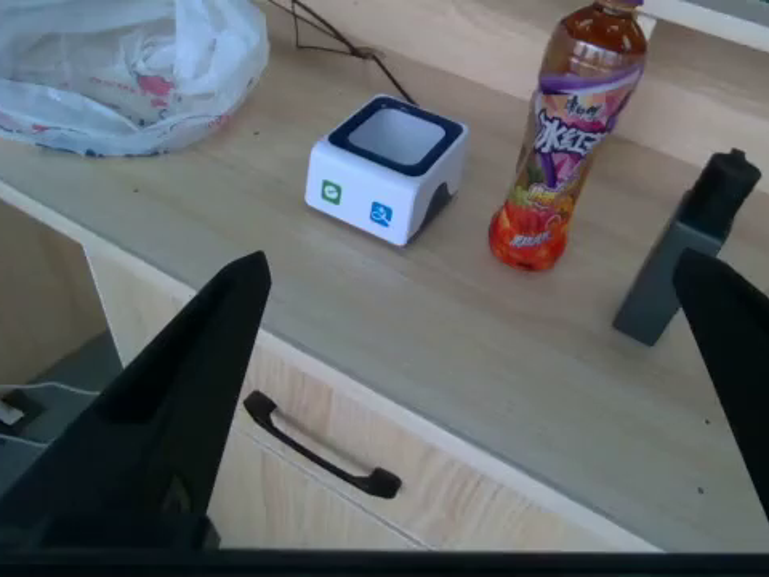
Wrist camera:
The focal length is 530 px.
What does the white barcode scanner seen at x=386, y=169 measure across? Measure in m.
Around 0.123 meters, I'd say.
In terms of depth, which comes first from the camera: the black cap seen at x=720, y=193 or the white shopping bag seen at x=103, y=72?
Should be the black cap.
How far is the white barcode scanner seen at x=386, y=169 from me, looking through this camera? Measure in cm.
Approximately 39.9 centimeters.
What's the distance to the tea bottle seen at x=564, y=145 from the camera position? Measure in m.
Roughly 0.355 meters from the viewpoint.
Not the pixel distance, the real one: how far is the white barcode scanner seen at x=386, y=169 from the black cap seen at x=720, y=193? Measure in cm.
That's roughly 22.9 centimeters.
